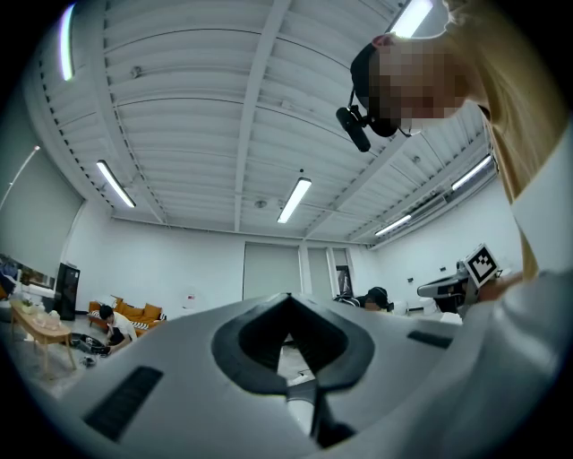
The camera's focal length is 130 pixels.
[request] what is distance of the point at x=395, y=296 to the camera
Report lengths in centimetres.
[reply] Roughly 359.8 cm.
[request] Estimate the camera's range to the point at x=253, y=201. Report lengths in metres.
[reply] Roughly 2.489 m.
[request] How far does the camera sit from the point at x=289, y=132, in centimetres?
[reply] Roughly 138.9 cm.
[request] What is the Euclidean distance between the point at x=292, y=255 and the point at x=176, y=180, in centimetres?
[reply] Roughly 316.0 cm.
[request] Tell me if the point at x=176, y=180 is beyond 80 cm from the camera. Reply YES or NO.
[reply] YES.
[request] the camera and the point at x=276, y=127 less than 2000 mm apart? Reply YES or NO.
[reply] YES.
